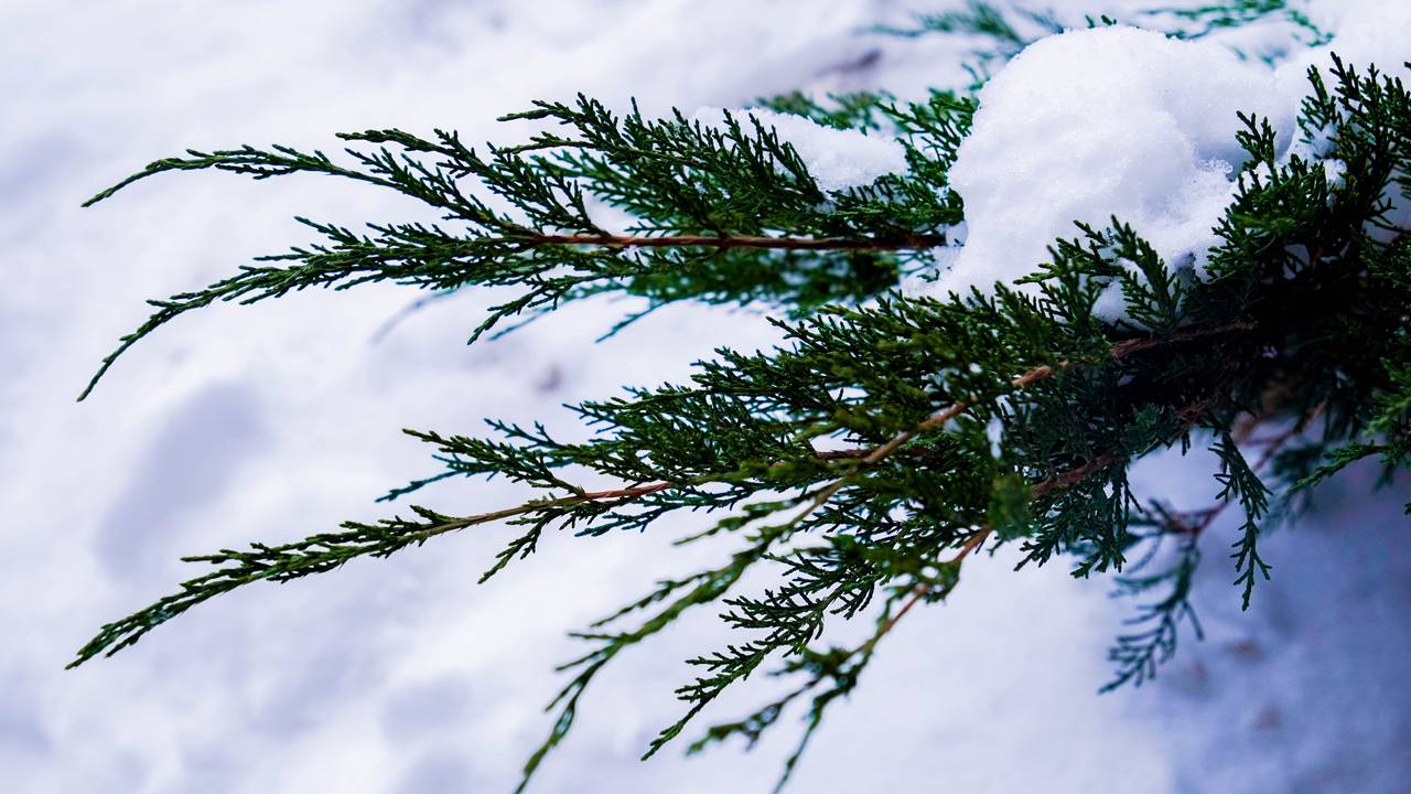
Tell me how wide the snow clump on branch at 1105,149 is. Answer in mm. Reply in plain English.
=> Around 92 mm, I'd say.
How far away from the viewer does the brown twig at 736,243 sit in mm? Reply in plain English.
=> Close to 376 mm.
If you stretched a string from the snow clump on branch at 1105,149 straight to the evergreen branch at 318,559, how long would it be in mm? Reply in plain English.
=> Roughly 232 mm in a straight line.
